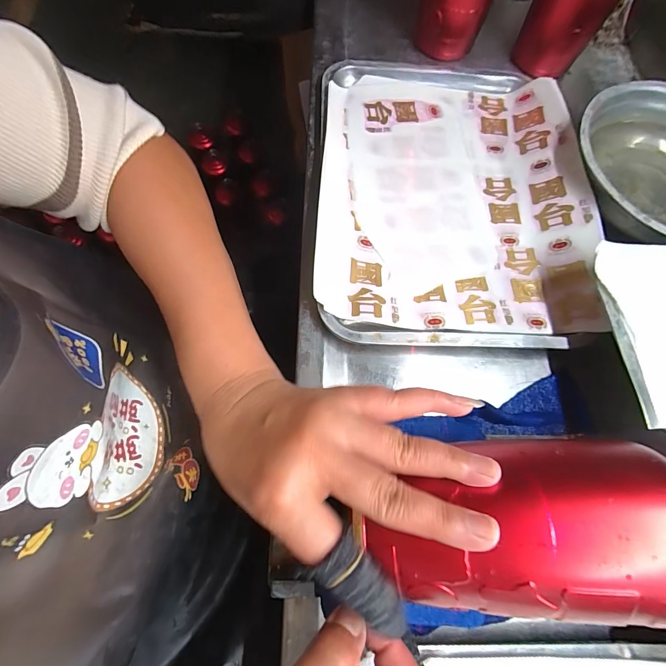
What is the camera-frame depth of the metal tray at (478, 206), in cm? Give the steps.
Opposite edges: (316, 221), (602, 221)
Physical span across the line of sight ≈ 29.1 cm
Apparent span = 602 - 316 = 286 px
Focal length ≈ 350 px
Distance from the camera = focal length * physical span / apparent span = 350 * 29.1 / 286 = 35.6 cm
